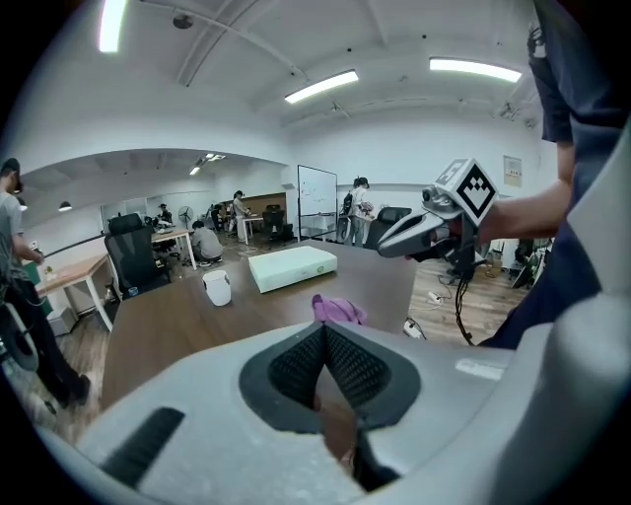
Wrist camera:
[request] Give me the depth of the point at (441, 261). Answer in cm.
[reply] 249 cm
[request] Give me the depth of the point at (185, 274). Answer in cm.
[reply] 208 cm
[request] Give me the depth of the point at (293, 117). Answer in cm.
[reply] 290 cm
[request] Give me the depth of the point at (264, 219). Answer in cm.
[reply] 324 cm
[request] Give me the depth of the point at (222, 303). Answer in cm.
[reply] 40 cm
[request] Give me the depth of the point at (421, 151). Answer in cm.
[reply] 224 cm
